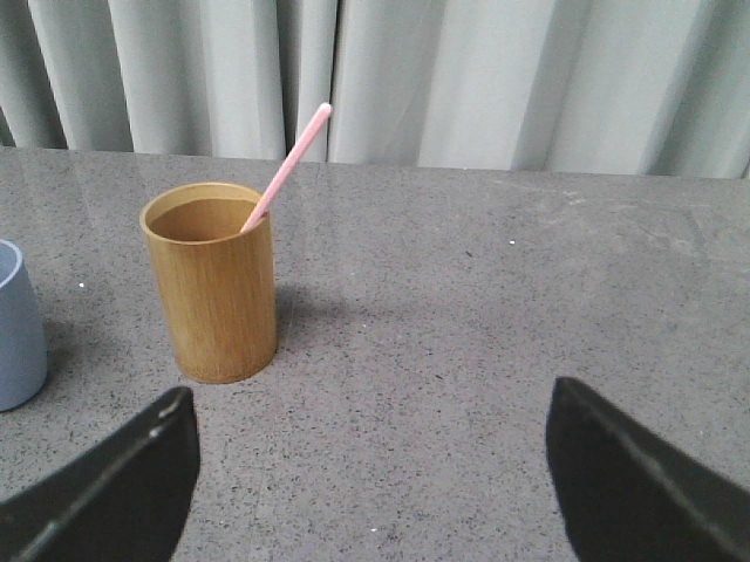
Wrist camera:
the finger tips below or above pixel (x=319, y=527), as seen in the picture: above
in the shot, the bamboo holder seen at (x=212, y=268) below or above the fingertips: above
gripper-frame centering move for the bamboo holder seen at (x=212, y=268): 104 millimeters left / 57 millimeters down
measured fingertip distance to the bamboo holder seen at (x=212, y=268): 269 millimeters
